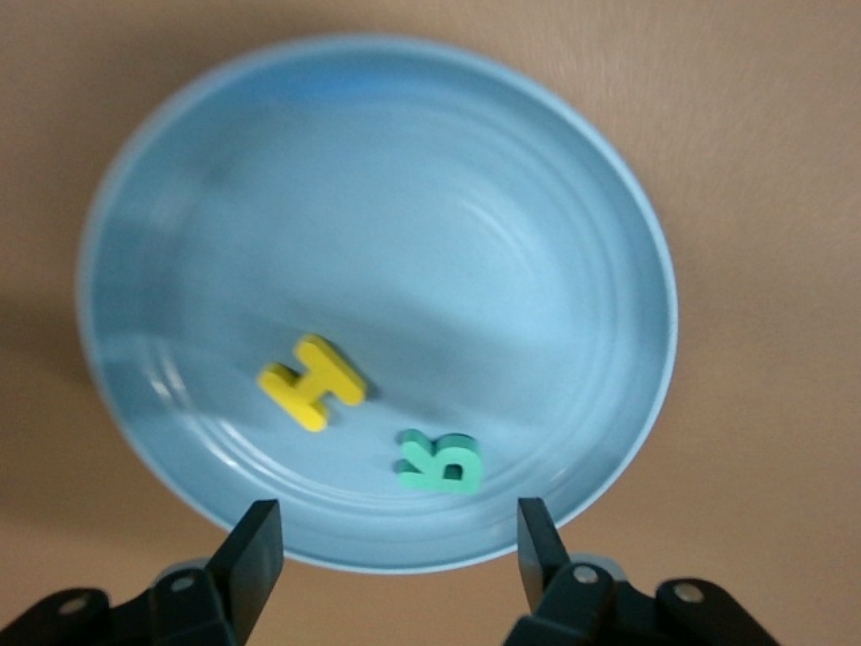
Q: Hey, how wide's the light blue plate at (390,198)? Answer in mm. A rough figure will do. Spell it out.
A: one hundred ninety millimetres
